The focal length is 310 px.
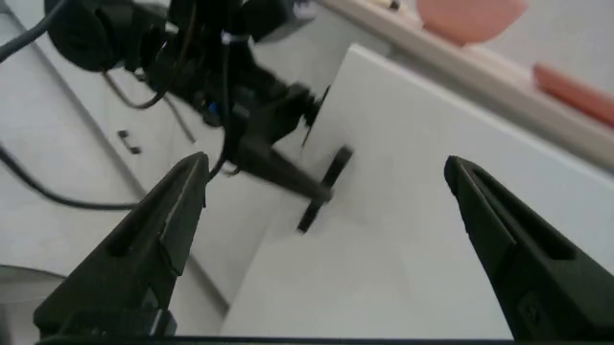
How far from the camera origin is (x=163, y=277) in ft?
0.280

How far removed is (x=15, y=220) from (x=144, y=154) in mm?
366

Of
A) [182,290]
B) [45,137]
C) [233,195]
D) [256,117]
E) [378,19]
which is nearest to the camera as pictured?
[256,117]

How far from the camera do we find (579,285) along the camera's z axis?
2.62 inches

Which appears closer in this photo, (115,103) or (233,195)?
(233,195)

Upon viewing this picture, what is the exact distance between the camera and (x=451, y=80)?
0.327m

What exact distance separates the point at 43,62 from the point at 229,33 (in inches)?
63.92

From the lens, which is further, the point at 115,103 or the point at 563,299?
the point at 115,103

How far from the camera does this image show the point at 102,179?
1.020 meters

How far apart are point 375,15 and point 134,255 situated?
1.213 ft

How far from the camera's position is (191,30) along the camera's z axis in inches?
10.05

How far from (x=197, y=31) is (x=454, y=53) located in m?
0.253

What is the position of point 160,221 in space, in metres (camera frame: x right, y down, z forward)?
(-0.040, 0.014, 0.087)

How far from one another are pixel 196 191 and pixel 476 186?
0.094 m

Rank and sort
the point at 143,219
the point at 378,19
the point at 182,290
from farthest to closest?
the point at 182,290
the point at 378,19
the point at 143,219

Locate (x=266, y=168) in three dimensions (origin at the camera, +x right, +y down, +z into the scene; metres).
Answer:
(-0.027, -0.001, 0.222)

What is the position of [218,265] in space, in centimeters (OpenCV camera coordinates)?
(-19.8, 22.0, 72.2)

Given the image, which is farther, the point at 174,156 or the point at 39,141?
the point at 39,141

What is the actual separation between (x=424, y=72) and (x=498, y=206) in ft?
0.942

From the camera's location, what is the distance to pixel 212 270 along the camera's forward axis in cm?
74.8

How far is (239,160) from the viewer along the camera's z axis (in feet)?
0.749

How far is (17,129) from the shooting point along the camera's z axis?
3.460 ft

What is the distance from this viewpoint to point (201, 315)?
2.640 ft
